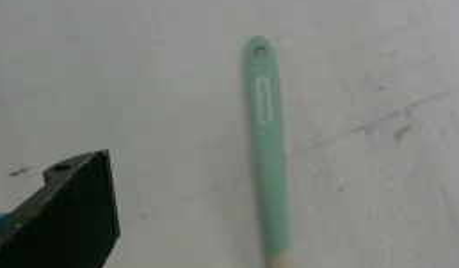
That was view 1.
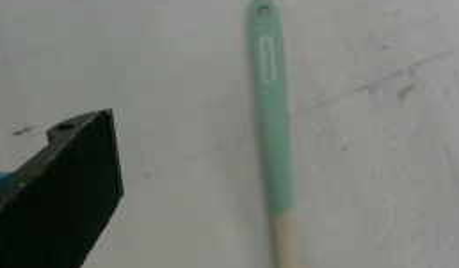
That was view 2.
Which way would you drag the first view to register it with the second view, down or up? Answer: up
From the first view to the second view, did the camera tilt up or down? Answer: down
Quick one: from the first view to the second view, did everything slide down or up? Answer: up
